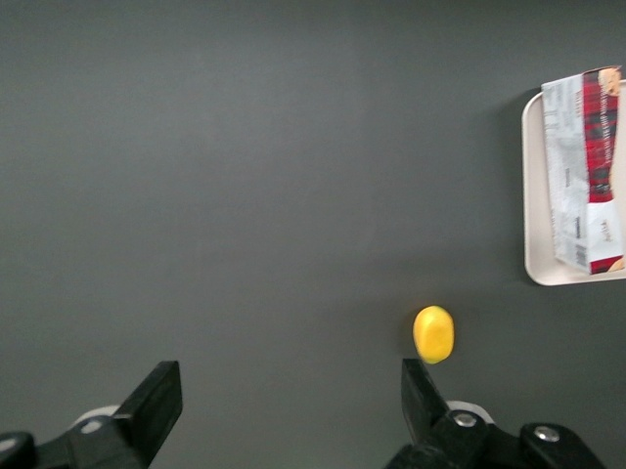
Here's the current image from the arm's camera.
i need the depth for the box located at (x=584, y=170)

44.7 cm

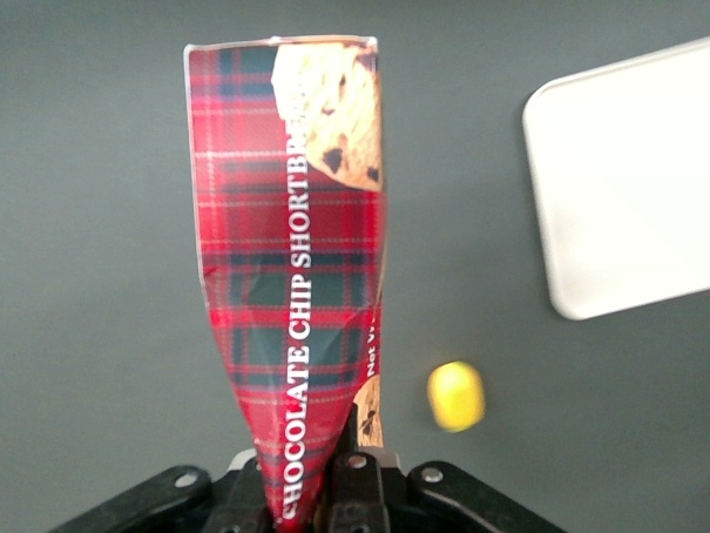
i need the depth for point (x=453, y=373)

50.7 cm

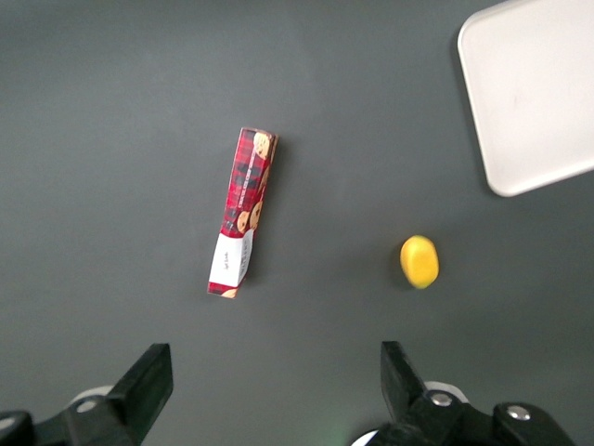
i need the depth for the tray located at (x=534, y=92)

53.3 cm

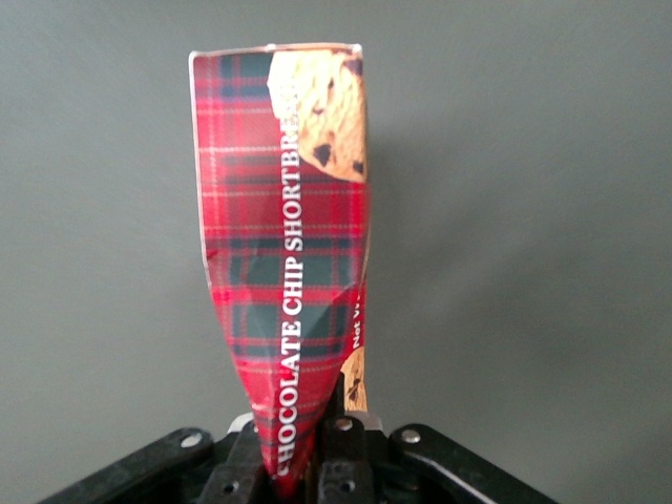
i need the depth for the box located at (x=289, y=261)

10.4 cm

